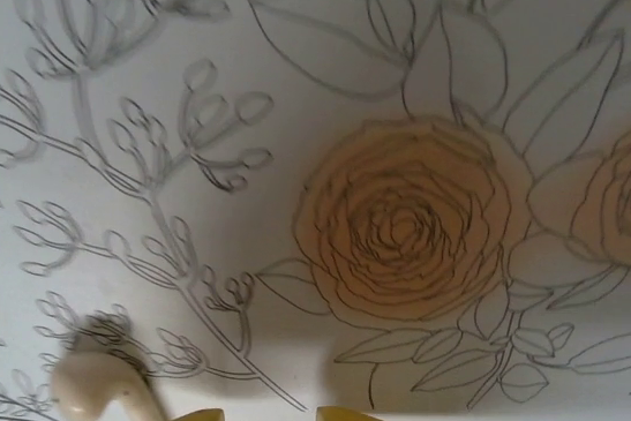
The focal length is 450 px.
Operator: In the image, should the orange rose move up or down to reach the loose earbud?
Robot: down
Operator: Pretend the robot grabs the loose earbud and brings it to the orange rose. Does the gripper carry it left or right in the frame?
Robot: right
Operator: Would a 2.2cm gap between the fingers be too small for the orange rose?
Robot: yes
